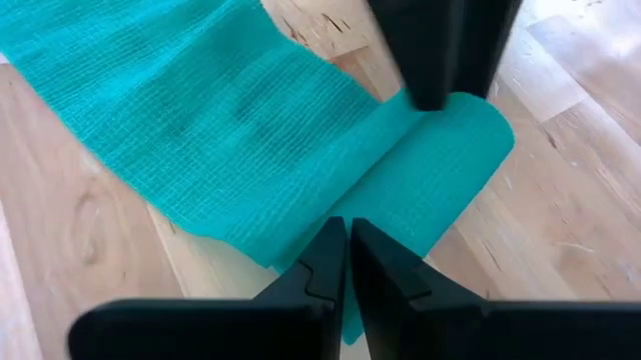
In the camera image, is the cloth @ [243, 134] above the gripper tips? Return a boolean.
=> True.
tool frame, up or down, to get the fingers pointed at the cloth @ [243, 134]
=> The gripper should go up.
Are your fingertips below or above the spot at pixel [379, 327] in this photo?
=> The fingertips appear above the spot at pixel [379, 327] in the photo.
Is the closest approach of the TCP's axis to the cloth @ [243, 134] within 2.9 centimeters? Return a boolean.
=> False
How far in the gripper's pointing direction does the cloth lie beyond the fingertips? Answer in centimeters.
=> Close to 3.7 centimeters.
